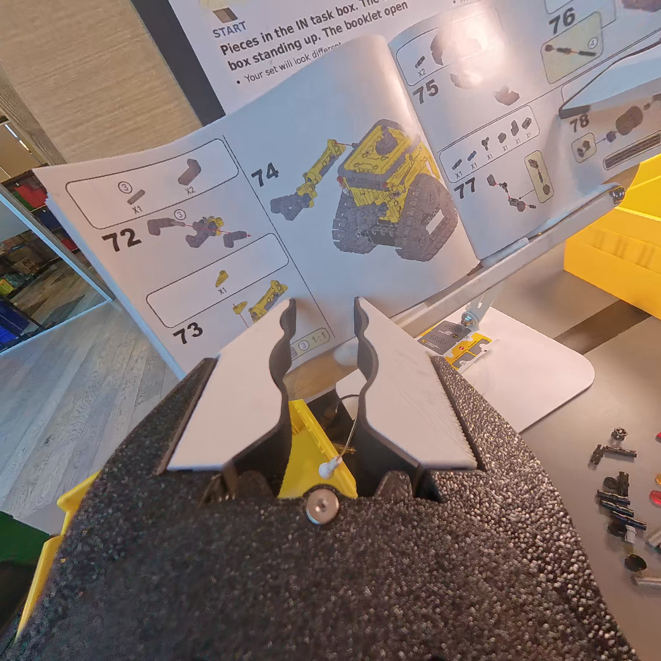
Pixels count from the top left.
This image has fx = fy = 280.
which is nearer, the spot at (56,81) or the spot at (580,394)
the spot at (56,81)
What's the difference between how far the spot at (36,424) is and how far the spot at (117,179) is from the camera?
around 1703mm
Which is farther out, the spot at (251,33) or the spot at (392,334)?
the spot at (251,33)
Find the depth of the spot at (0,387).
around 2468mm
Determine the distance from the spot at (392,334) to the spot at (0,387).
around 3820mm
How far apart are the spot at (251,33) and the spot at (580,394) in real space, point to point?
around 353mm
